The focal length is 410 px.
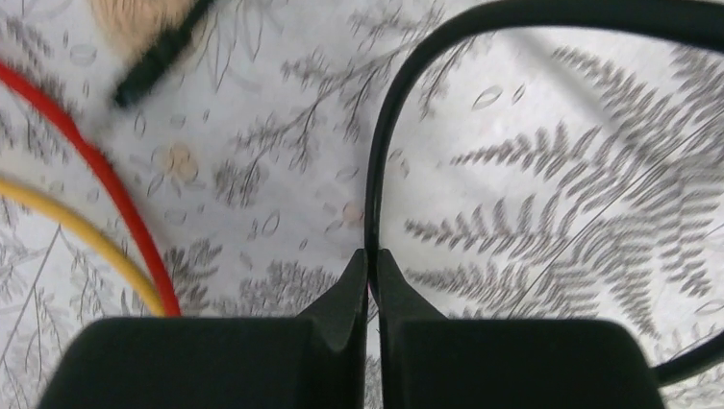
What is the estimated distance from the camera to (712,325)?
140mm

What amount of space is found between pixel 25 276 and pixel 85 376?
0.205 metres

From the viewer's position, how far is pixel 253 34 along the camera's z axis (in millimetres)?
129

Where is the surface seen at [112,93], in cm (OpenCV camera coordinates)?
(-8.6, -3.8, 14.6)

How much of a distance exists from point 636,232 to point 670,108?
41mm

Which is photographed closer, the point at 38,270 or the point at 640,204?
the point at 640,204

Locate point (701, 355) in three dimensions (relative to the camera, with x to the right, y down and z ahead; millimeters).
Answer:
(125, 56, 145)

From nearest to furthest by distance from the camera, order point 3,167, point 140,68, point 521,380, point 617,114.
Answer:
point 521,380 < point 617,114 < point 140,68 < point 3,167

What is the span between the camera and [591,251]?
137mm

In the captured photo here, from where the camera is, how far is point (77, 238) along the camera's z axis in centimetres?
17.6

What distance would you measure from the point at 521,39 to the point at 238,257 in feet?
0.414

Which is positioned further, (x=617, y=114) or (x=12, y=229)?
(x=12, y=229)

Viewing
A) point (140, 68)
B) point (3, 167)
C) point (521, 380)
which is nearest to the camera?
point (521, 380)

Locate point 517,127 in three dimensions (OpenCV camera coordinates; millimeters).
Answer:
(48, -24, 125)

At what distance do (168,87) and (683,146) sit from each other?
16.5 cm

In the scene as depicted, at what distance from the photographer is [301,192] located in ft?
0.486

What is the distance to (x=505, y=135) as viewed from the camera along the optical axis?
0.127 metres

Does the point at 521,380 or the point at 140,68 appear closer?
the point at 521,380

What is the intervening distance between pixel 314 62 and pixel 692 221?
0.131 m

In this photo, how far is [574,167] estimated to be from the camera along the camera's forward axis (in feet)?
0.418

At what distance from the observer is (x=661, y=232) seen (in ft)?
0.428

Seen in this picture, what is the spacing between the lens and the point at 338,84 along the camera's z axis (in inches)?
5.13

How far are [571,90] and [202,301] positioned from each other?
16.1 cm
